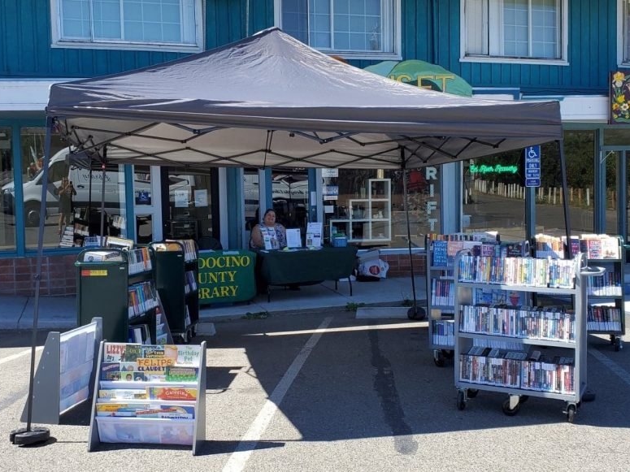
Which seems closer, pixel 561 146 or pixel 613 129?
pixel 561 146

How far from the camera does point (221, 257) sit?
31.9 ft

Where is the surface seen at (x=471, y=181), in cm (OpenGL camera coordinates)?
(297, 103, -1283)

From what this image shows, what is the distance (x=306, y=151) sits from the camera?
29.0 ft

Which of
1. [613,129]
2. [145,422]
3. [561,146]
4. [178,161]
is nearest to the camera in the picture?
[145,422]

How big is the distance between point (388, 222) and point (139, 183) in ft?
15.0

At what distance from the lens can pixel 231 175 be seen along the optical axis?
39.2ft

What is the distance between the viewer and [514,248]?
22.4ft

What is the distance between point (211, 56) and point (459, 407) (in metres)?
4.23

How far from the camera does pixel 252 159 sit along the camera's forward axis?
9.13m

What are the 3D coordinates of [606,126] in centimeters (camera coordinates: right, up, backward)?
(574, 216, -1328)

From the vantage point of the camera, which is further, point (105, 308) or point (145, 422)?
point (105, 308)

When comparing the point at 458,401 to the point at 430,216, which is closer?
the point at 458,401

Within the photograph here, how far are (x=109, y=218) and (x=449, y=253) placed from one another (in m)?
6.69

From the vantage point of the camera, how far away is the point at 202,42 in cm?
1161

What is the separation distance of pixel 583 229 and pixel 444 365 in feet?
26.5

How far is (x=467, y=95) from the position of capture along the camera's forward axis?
11212mm

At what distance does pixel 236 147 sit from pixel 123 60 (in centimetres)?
394

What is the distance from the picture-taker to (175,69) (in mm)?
6504

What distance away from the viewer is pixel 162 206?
11743 mm

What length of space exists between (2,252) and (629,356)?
9.18 meters

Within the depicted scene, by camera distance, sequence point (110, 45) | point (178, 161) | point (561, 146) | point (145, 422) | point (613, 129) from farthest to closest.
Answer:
point (613, 129) > point (110, 45) > point (178, 161) > point (561, 146) > point (145, 422)

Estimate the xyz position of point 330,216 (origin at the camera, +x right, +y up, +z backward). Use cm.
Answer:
(28, 36, -1244)
